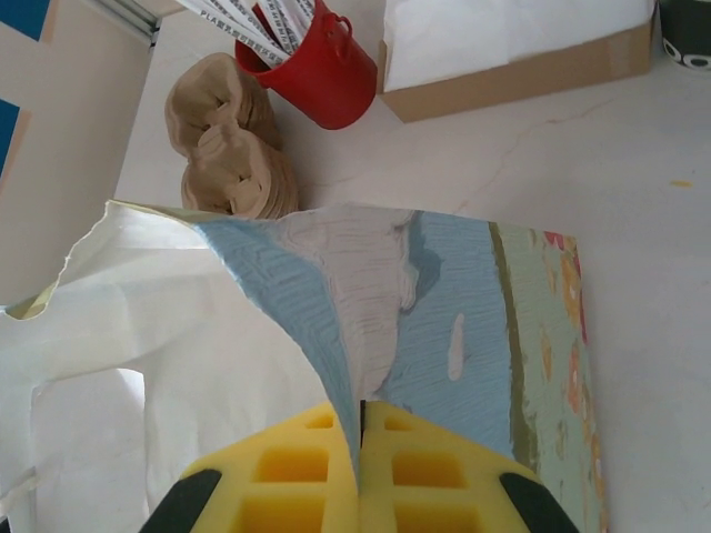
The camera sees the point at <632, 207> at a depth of 0.315m.
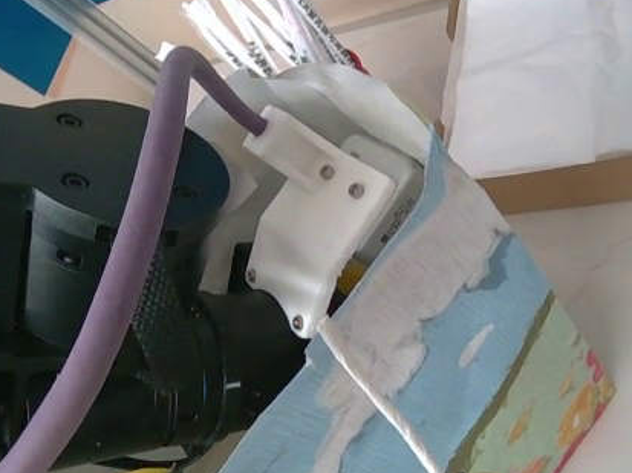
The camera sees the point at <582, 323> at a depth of 0.385m.
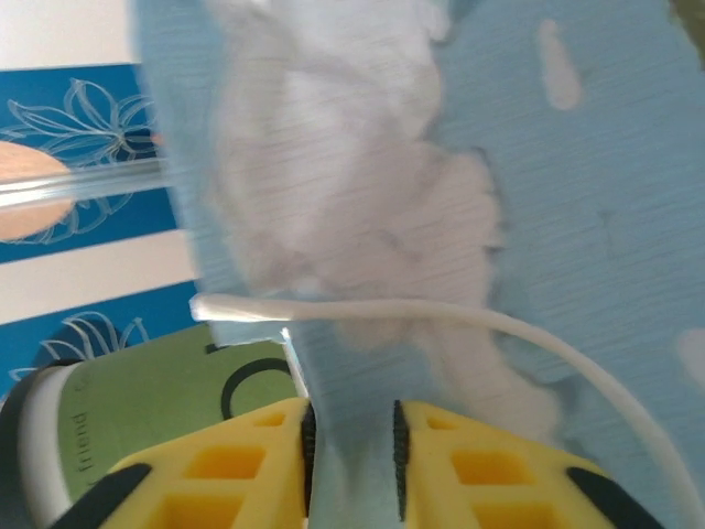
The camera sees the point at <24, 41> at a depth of 0.544m.
